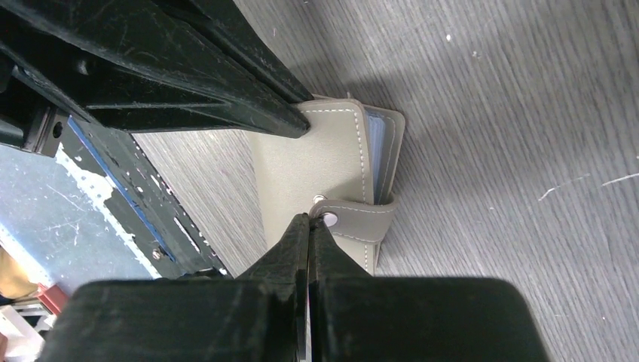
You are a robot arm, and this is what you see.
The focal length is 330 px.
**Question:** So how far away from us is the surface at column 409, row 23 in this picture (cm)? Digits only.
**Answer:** 12.8

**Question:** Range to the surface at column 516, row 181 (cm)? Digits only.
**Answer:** 13.9

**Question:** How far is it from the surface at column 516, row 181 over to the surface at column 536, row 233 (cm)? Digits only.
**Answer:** 2.8

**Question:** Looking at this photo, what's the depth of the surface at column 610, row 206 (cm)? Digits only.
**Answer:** 12.8

